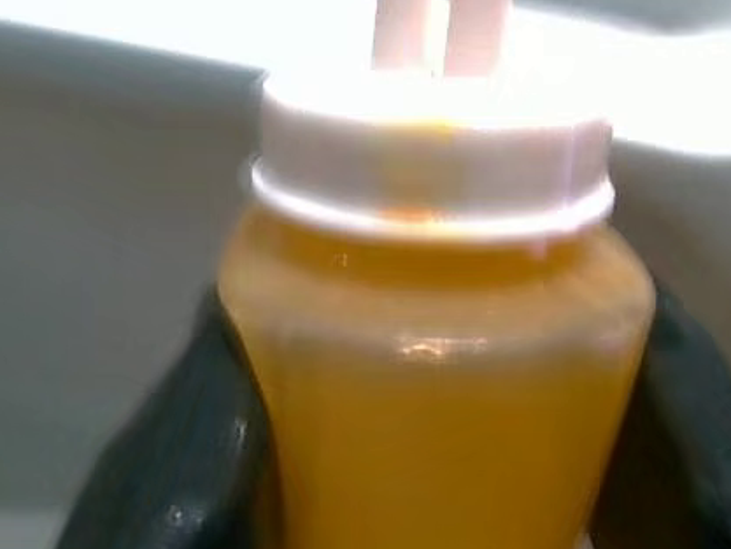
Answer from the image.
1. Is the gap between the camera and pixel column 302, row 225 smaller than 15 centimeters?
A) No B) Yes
B)
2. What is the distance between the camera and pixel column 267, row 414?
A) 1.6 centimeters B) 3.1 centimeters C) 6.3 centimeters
C)
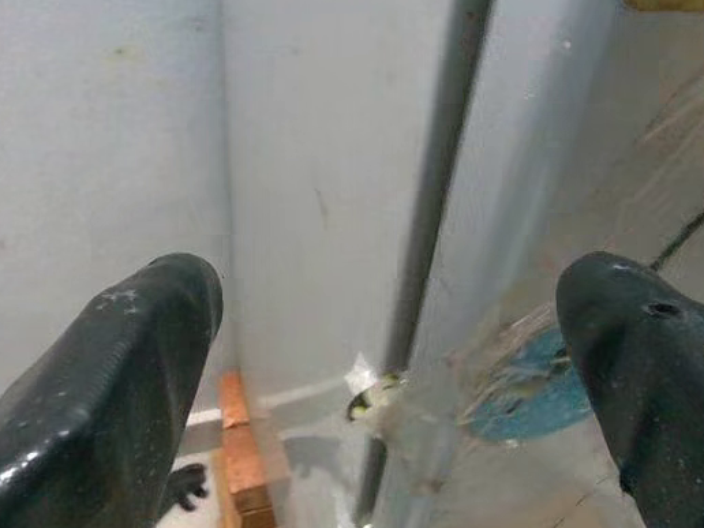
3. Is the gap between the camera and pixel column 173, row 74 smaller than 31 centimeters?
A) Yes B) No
B)
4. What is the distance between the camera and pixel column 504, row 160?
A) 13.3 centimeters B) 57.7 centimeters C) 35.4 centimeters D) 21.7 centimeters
A)
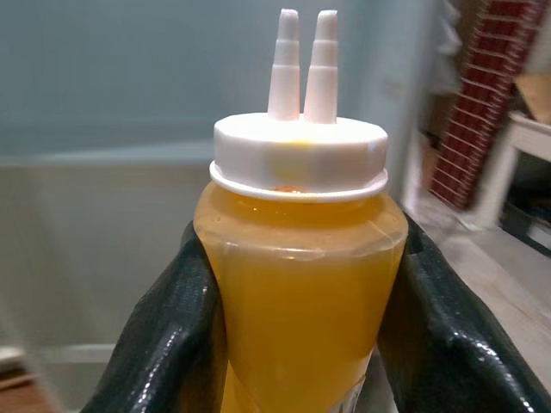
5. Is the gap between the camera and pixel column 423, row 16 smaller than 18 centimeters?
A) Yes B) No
B)
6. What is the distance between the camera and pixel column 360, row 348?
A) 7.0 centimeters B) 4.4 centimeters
A)
